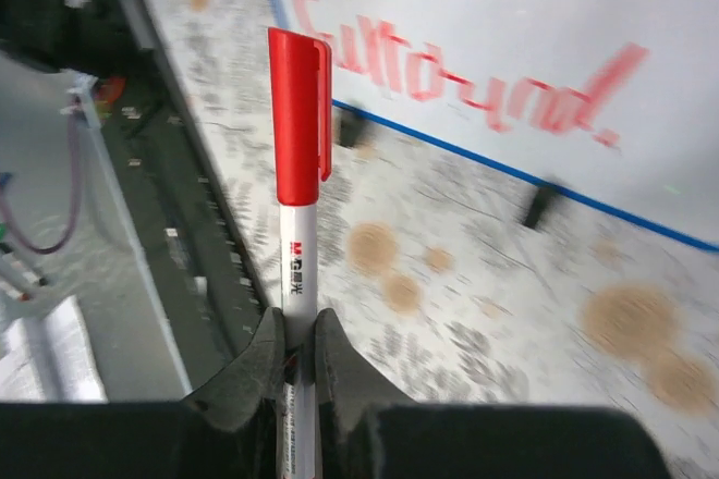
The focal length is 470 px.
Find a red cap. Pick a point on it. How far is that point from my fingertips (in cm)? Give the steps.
Where the fingertips would meet: at (301, 318), depth ≈ 14.9 cm
Red cap: at (301, 53), depth ≈ 9.8 cm
Forward = object depth - fingertip depth = 9.8 - 14.9 = -5.1 cm
Right of the fingertips ≈ 0.0 cm
Down from the fingertips ≈ -6.1 cm
Total distance = √(forward² + right² + down²) = √((-5.1)² + 0.0² + (-6.1)²) = 8.0 cm
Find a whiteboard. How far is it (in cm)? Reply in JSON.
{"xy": [586, 90], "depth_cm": 21.2}
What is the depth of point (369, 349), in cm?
37.1
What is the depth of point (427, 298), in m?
0.34
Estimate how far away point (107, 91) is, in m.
0.55
